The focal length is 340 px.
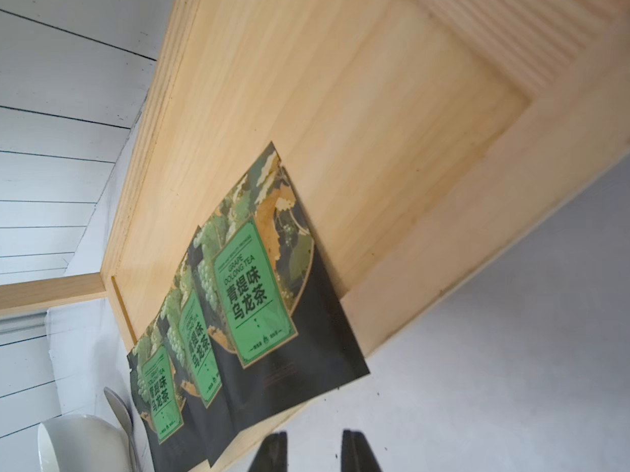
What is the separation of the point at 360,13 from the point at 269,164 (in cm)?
5.9

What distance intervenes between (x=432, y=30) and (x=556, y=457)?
117 mm

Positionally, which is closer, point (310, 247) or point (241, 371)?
point (310, 247)

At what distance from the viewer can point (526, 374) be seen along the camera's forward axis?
0.325 feet

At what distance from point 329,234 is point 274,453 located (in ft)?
0.220

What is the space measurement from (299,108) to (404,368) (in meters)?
0.100

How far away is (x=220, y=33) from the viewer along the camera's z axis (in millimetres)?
161

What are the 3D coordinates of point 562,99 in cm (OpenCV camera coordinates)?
(5.3, -2.7, 7.4)

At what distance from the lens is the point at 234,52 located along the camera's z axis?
0.154 meters

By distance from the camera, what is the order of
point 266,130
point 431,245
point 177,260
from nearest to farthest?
point 431,245 → point 266,130 → point 177,260

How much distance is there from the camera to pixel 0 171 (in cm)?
30.8

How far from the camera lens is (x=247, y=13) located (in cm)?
14.7

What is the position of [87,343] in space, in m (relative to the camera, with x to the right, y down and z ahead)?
(-0.295, 0.131, 0.432)

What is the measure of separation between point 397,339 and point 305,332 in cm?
3.5

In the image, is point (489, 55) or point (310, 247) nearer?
point (489, 55)

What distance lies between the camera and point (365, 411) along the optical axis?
0.139 meters

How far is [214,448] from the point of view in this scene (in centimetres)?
17.3

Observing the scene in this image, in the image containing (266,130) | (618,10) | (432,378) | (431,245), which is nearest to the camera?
(618,10)

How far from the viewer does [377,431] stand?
136mm

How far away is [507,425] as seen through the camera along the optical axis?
10.3 centimetres

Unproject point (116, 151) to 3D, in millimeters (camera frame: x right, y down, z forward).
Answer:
(-197, -77, 340)

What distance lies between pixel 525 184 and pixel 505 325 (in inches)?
1.75

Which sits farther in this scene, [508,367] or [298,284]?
[298,284]
